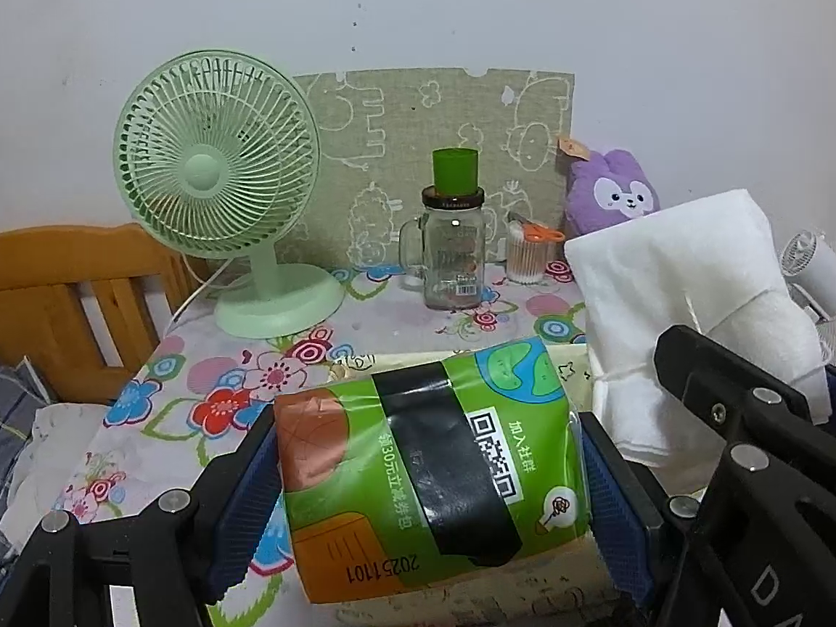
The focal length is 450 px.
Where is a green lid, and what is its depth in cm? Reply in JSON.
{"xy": [456, 166], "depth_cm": 47.2}
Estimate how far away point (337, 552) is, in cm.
8.3
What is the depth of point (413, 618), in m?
0.195
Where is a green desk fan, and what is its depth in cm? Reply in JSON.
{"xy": [218, 146], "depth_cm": 35.1}
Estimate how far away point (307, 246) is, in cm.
64.6
